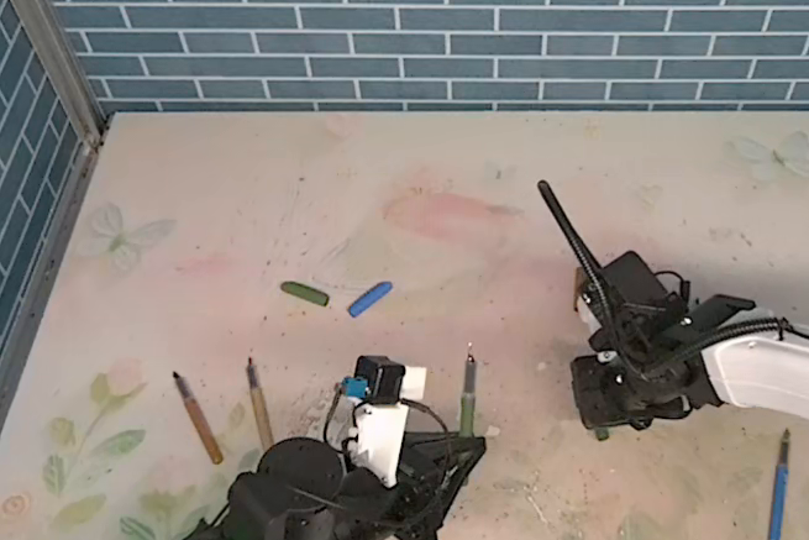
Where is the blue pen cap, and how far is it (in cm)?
(374, 294), 105.1 cm
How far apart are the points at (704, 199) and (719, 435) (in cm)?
33.2
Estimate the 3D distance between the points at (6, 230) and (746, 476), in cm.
87.6
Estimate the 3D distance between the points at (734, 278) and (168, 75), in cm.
78.0
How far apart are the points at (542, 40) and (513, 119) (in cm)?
12.3
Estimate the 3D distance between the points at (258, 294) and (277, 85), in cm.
31.5
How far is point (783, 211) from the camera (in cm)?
114.8
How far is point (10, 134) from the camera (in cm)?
108.1
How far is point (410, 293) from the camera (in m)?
1.055
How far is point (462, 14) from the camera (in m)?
1.138
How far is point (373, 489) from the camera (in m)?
0.682
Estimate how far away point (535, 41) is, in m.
1.178
